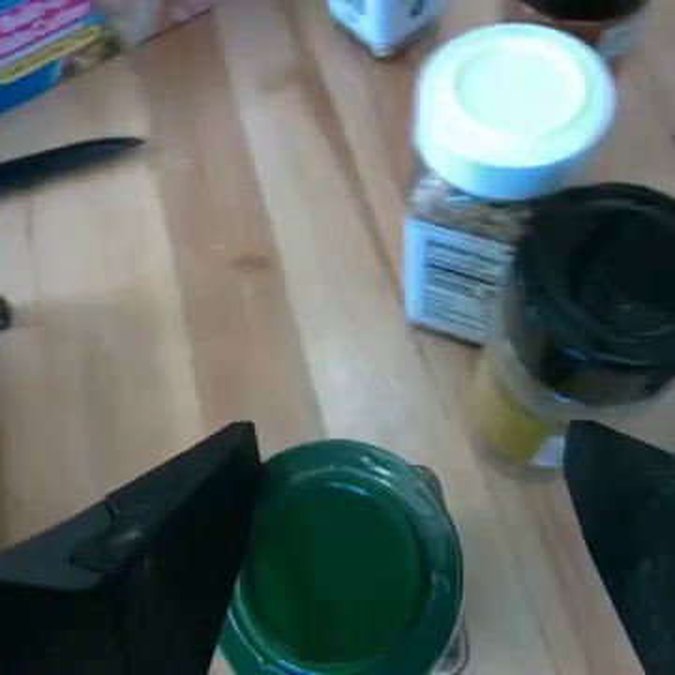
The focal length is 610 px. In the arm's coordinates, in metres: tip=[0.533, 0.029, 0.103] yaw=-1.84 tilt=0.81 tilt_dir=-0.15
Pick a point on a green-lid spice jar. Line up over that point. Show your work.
Green-lid spice jar: pixel (345, 582)
Spot straight below the gripper: (405, 448)
Offset right in the picture ≈ -0.010 m
Offset up in the picture ≈ -0.023 m
Picture right, in the arm's axes = (cos(yaw), sin(yaw)) = (cos(-1.84), sin(-1.84)) = (-0.266, -0.964)
Picture up, in the arm's axes = (-sin(yaw), cos(yaw)) = (0.964, -0.266)
Move = offset right · picture right + offset up · picture up = -0.010 · (-0.266, -0.964) + (-0.023) · (0.964, -0.266) = (-0.020, 0.016) m
Goal = tip + move = (0.533, 0.029) + (-0.020, 0.016) = (0.513, 0.045) m
Length of the move = √((-0.020)² + 0.016²) = 0.026 m
Lined up already (within 0.02 m)? 0.026 ≥ 0.02, so no
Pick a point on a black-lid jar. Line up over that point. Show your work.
Black-lid jar: pixel (623, 291)
Spot straight below the gripper: (405, 448)
Offset right in the picture ≈ 0.045 m
Offset up in the picture ≈ 0.032 m
Picture right, in the arm's axes = (cos(yaw), sin(yaw)) = (cos(-1.84), sin(-1.84)) = (-0.266, -0.964)
Picture up, in the arm's axes = (-sin(yaw), cos(yaw)) = (0.964, -0.266)
Move = offset right · picture right + offset up · picture up = 0.045 · (-0.266, -0.964) + 0.032 · (0.964, -0.266) = (0.019, -0.052) m
Goal = tip + move = (0.533, 0.029) + (0.019, -0.052) = (0.552, -0.023) m
Length of the move = √(0.019² + (-0.052)²) = 0.055 m
Lined up already (within 0.02 m)? 0.055 ≥ 0.02, so no
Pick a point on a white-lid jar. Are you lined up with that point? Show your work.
White-lid jar: pixel (514, 115)
Spot straight below the gripper: (405, 448)
Offset right in the picture ≈ 0.028 m
Offset up in the picture ≈ 0.076 m
Picture right, in the arm's axes = (cos(yaw), sin(yaw)) = (cos(-1.84), sin(-1.84)) = (-0.266, -0.964)
Picture up, in the arm's axes = (-sin(yaw), cos(yaw)) = (0.964, -0.266)
Move = offset right · picture right + offset up · picture up = 0.028 · (-0.266, -0.964) + 0.076 · (0.964, -0.266) = (0.066, -0.047) m
Goal = tip + move = (0.533, 0.029) + (0.066, -0.047) = (0.599, -0.018) m
Length of the move = √(0.066² + (-0.047)²) = 0.081 m
Lined up (within 0.02 m)? 0.081 ≥ 0.02, so no
